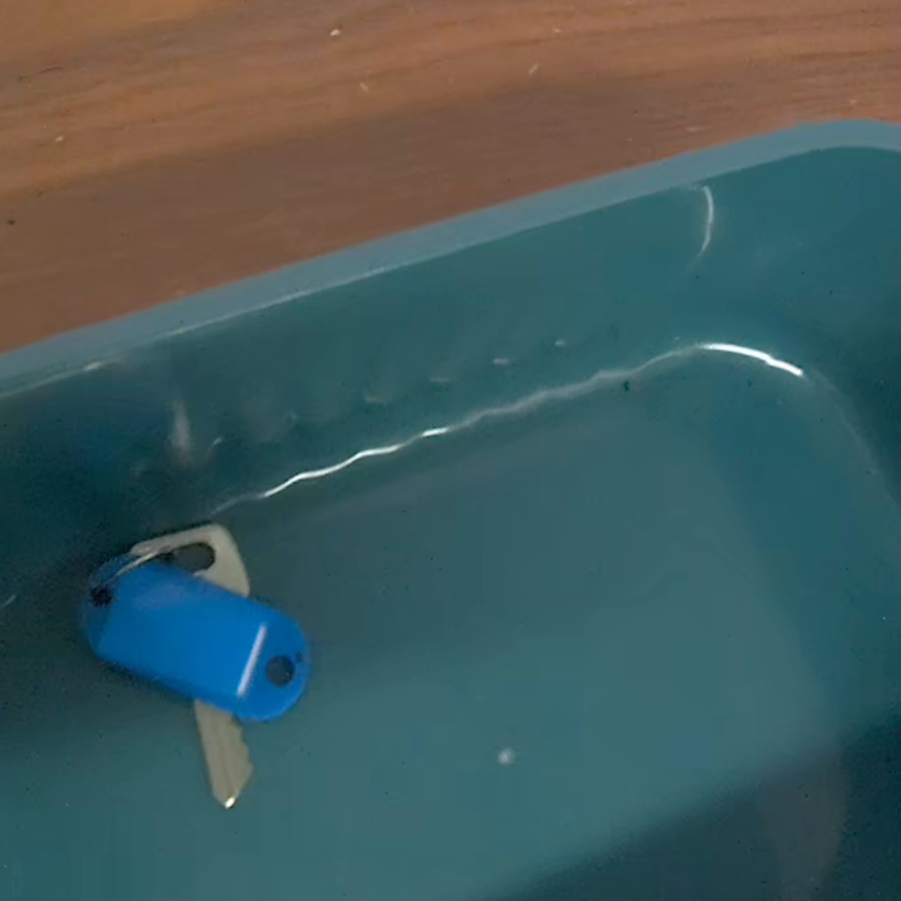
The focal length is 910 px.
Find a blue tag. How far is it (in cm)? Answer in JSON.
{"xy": [204, 641], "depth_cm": 18.2}
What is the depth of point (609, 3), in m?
0.26
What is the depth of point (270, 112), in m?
0.24
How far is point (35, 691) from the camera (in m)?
0.18
